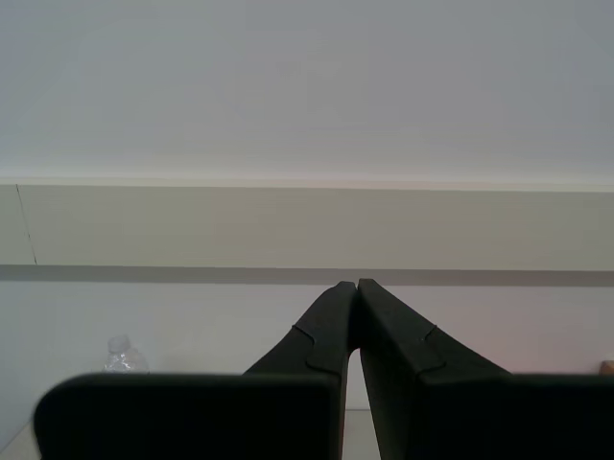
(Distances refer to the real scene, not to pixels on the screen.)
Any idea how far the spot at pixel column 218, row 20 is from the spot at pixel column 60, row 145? From the spot at pixel column 218, row 20 to the spot at pixel column 60, row 145 it is 20.6 centimetres.
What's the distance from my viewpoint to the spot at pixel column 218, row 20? In this image, the depth of the spot at pixel column 218, row 20 is roughly 34.9 centimetres.
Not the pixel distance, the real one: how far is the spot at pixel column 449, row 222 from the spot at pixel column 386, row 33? The distance from the spot at pixel column 449, row 222 to the spot at pixel column 386, row 33 is 20.0 centimetres.
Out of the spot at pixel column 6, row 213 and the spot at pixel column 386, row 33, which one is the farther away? Of the two, the spot at pixel column 6, row 213 and the spot at pixel column 386, row 33, the farther is the spot at pixel column 6, row 213.
